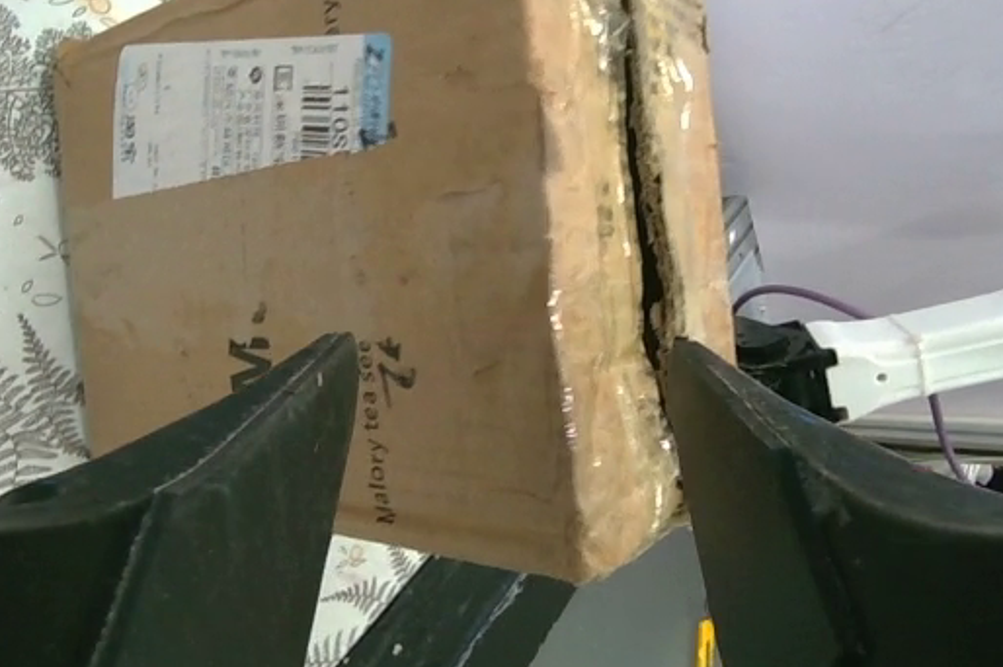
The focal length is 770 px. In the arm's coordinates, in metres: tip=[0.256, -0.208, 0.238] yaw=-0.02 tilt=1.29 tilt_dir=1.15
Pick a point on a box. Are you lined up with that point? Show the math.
Box: at (449, 92)
Going straight down, the gripper lands at: (32, 381)
Offset right in the image ≈ 0.001 m
Offset up in the image ≈ 0.059 m
Image right, in the arm's axes = (cos(yaw), sin(yaw)) = (cos(-0.02), sin(-0.02)) = (1.000, -0.020)
Image up, in the arm's axes = (-sin(yaw), cos(yaw)) = (0.020, 1.000)
Move = offset right × image right + offset up × image up = 0.001 × (1.000, -0.020) + 0.059 × (0.020, 1.000) = (0.002, 0.059) m
Goal = tip + move = (0.256, -0.208) + (0.002, 0.059) = (0.258, -0.149) m
Distance to move = √(0.002² + 0.059²) = 0.059 m
Lined up (within 0.02 m)? 0.059 ≥ 0.02, so no
